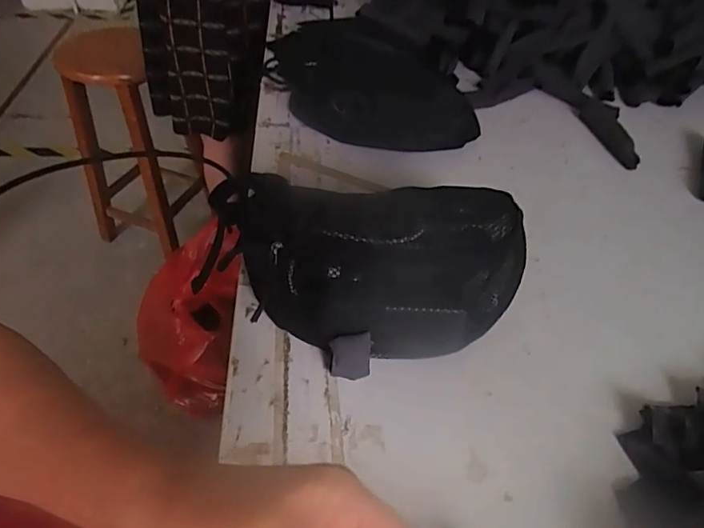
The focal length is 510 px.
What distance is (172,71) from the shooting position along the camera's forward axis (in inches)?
47.27

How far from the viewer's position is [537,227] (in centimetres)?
62.8

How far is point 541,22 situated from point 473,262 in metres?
0.615

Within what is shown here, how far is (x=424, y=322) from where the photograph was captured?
444 millimetres

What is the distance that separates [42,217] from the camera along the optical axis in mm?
1809

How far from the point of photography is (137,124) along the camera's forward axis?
1.387m

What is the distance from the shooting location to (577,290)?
0.551m

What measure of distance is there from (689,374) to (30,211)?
1999 mm

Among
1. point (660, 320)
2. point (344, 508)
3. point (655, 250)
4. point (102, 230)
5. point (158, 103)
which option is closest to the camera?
point (344, 508)

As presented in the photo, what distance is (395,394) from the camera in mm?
441

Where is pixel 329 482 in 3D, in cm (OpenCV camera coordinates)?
(-1.0, 9.1, 21.1)

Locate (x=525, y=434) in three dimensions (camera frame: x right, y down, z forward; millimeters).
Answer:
(144, 143, 428)

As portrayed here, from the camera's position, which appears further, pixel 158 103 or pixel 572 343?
pixel 158 103

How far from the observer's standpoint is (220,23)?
1122mm

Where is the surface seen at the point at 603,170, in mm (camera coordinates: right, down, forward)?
(348, -129, 712)

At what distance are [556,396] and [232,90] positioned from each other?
101.2 cm

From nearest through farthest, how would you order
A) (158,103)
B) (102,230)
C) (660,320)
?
(660,320)
(158,103)
(102,230)

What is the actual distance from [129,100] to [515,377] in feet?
4.136

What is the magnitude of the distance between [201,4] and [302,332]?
920mm

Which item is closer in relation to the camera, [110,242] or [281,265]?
[281,265]

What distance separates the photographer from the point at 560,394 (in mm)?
452

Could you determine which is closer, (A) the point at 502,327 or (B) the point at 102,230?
(A) the point at 502,327

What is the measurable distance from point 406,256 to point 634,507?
25.2 cm
